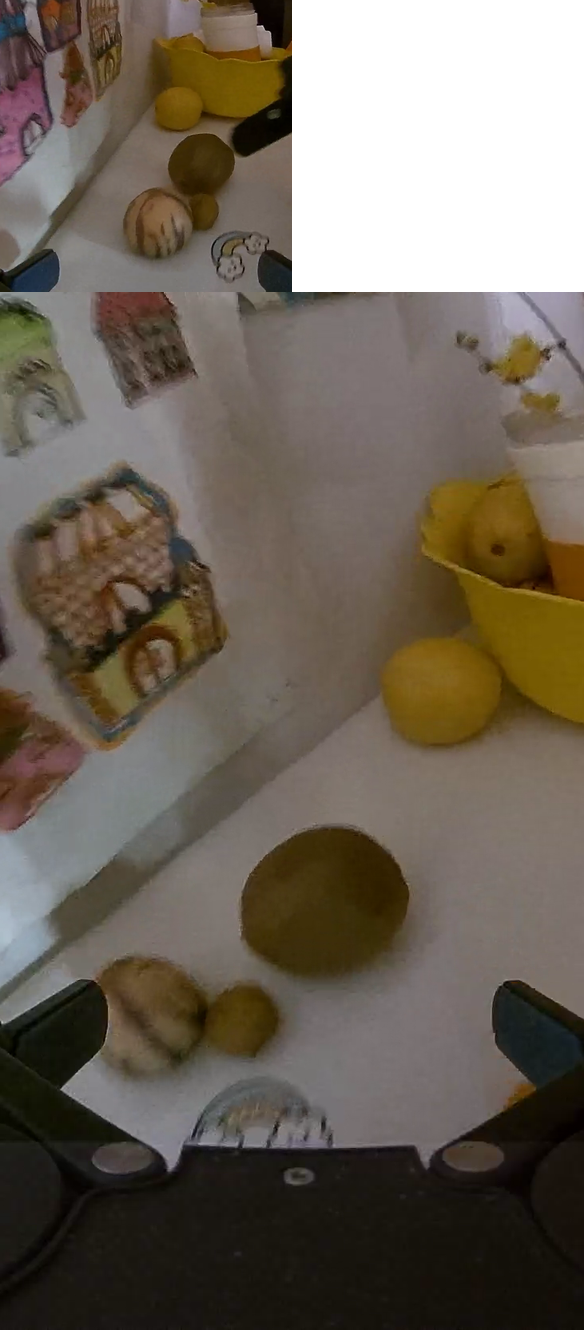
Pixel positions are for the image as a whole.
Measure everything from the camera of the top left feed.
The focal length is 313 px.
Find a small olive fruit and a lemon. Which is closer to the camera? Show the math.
Small olive fruit: at (204, 211), depth ≈ 24.3 cm
Lemon: at (179, 107), depth ≈ 38.5 cm
Comparison: 24.3 < 38.5
Closer to the camera: small olive fruit
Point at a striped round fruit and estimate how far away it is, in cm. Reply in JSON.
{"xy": [157, 223], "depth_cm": 20.4}
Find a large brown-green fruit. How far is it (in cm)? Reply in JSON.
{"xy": [201, 163], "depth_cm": 26.9}
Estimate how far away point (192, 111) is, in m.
0.391
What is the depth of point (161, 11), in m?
0.444
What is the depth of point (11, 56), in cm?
14.9
